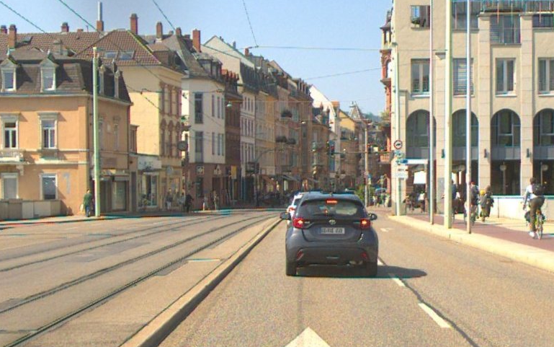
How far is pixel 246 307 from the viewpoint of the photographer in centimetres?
1574

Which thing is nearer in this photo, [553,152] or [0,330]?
[0,330]

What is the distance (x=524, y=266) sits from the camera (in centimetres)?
2473

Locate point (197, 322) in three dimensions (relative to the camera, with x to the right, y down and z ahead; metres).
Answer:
(-0.93, 1.68, 13.78)

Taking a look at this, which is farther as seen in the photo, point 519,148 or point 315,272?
point 519,148

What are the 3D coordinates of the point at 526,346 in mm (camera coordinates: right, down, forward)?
(2548, 1683, 11738)

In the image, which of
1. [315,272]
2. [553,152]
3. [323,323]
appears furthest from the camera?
[553,152]

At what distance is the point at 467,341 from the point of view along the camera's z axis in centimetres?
1217

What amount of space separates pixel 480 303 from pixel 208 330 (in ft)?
16.9

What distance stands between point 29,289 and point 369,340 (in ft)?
23.9

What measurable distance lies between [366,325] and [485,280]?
24.9ft

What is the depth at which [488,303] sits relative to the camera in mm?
16488

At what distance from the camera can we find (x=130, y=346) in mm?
10953

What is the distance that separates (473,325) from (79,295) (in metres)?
6.13

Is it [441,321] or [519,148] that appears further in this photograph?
[519,148]

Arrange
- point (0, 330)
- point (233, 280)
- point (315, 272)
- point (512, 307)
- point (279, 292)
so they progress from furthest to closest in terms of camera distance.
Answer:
point (315, 272) > point (233, 280) > point (279, 292) > point (512, 307) > point (0, 330)

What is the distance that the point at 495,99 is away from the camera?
78.3 m

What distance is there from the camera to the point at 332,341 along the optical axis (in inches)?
476

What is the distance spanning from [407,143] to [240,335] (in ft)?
206

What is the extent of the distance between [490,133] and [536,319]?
2559 inches

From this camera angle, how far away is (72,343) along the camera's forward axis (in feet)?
37.0

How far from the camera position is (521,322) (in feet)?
45.9

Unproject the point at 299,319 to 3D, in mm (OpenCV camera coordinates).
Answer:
(272, 1706, 14230)
